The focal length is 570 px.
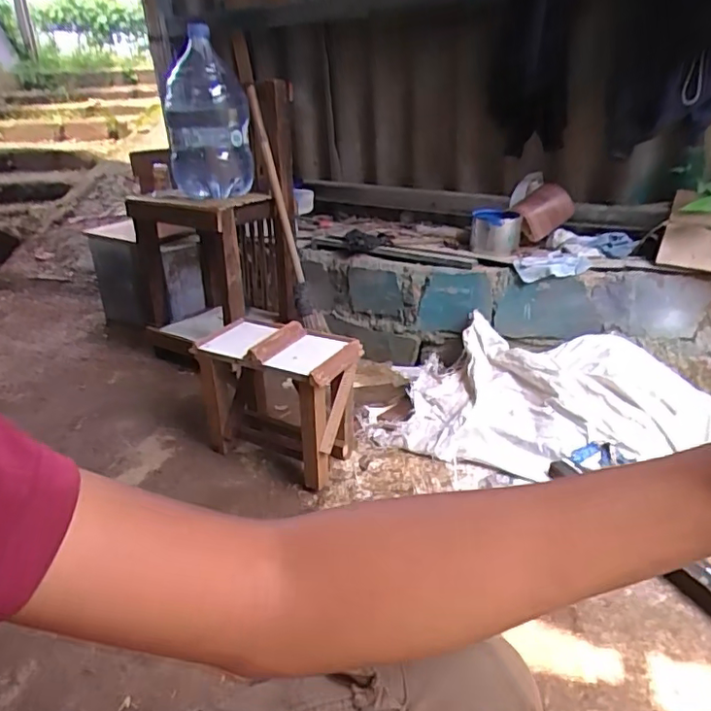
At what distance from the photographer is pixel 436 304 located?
1.726 m

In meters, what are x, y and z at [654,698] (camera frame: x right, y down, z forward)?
(0.449, 0.516, 0.859)

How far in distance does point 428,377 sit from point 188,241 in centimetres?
104.3

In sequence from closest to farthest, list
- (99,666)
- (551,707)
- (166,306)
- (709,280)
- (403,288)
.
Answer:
(551,707) < (99,666) < (709,280) < (403,288) < (166,306)

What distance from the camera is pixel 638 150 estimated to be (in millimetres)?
1687

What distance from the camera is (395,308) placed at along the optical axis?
1780 mm

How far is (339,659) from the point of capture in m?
0.283

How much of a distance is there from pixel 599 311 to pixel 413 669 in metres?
1.452

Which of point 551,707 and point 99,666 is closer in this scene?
point 551,707

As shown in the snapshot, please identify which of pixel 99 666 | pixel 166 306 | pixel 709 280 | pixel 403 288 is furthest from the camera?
pixel 166 306

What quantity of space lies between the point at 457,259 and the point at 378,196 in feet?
1.929

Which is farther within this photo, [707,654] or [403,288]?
[403,288]

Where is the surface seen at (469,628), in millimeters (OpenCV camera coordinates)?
(55, 133, 277)

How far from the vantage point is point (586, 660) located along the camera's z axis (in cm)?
91.7

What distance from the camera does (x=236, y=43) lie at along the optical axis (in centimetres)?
203.1

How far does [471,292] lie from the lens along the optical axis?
1.677 metres

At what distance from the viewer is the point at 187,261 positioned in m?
2.050

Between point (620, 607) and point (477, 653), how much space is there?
0.788 m

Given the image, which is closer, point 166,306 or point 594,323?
point 594,323

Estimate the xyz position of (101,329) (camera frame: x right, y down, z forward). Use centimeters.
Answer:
(-100.1, -10.1, 225.0)

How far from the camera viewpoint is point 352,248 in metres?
1.874

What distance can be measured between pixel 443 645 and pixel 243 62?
2.247 metres

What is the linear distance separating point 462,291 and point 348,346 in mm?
530
